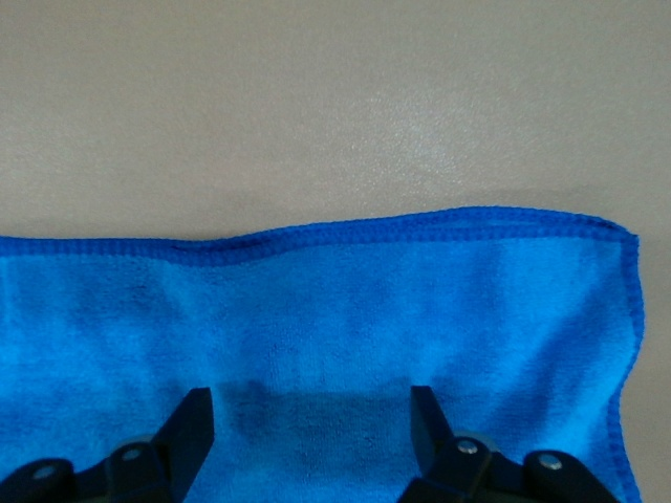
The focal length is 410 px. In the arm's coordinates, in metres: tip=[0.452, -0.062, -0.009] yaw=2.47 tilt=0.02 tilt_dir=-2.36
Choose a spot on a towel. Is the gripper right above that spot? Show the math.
Towel: at (506, 309)
Where the gripper would land: (311, 400)
Error right in the picture ≈ 0.074 m
Error up in the picture ≈ 0.039 m
Picture right, in the arm's axes = (cos(yaw), sin(yaw)) = (cos(2.47), sin(2.47)) = (-0.783, 0.622)
Picture up, in the arm's axes = (-sin(yaw), cos(yaw)) = (-0.622, -0.783)
Move = error right × picture right + error up × picture up = 0.074 × (-0.783, 0.622) + 0.039 × (-0.622, -0.783) = (-0.082, 0.015) m
New position = tip + move = (0.452, -0.062) + (-0.082, 0.015) = (0.370, -0.047) m
Length of the move = √((-0.082)² + 0.015²) = 0.083 m
Lined up (within 0.02 m)? 0.083 ≥ 0.02, so no
